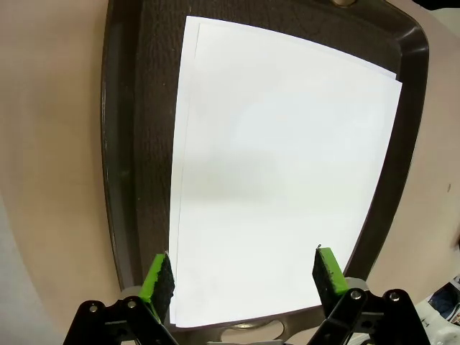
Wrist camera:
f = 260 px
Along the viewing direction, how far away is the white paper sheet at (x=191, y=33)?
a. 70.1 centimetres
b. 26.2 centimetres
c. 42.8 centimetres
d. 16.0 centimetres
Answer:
d
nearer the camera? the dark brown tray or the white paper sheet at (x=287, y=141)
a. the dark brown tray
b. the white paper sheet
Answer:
a
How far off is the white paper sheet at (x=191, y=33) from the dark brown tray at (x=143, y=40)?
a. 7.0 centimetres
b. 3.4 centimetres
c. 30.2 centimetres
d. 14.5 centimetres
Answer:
b
